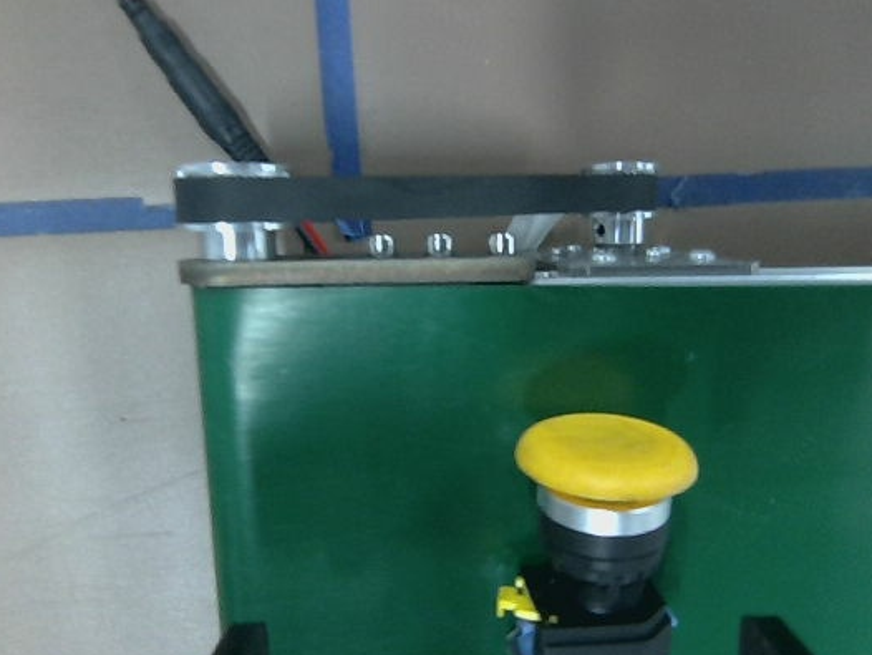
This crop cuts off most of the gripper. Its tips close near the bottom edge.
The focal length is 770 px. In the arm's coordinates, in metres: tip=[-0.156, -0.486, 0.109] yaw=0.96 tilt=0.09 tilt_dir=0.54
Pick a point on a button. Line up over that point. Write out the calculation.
Button: pixel (602, 591)
Spot straight below the gripper: (476, 571)
Error right in the image ~ 0.026 m
Error up in the image ~ 0.003 m
Image right, in the arm's axes = (cos(yaw), sin(yaw)) = (cos(0.96), sin(0.96)) = (0.574, 0.819)
Image up, in the arm's axes = (-sin(yaw), cos(yaw)) = (-0.819, 0.574)
Move = error right * image right + error up * image up = 0.026 * (0.574, 0.819) + 0.003 * (-0.819, 0.574) = (0.012, 0.023) m
Goal = tip + move = (-0.156, -0.486) + (0.012, 0.023) = (-0.144, -0.463) m
Length of the move = sqrt(0.012**2 + 0.023**2) = 0.026 m
Lined up before moving (within 0.02 m)? 0.026 >= 0.02, so no
